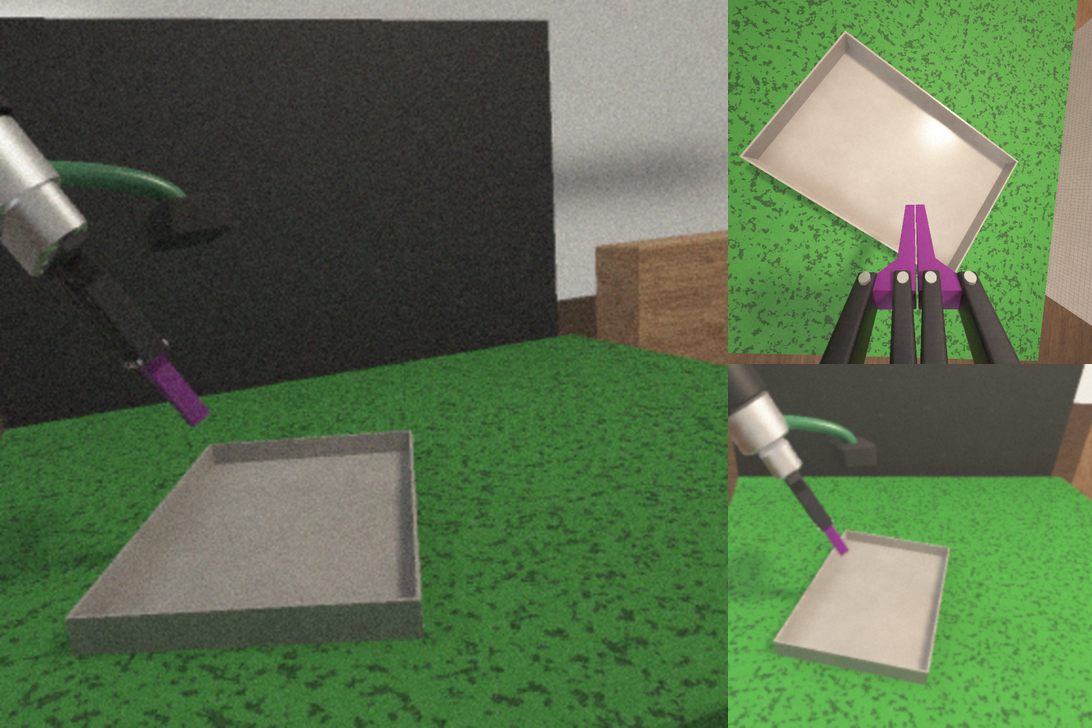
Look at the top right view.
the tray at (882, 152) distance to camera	202 mm
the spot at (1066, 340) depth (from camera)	952 mm
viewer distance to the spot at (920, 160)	209 mm
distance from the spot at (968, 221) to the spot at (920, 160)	111 mm
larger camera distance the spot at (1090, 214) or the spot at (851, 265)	the spot at (1090, 214)
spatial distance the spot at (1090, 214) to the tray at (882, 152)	543 mm
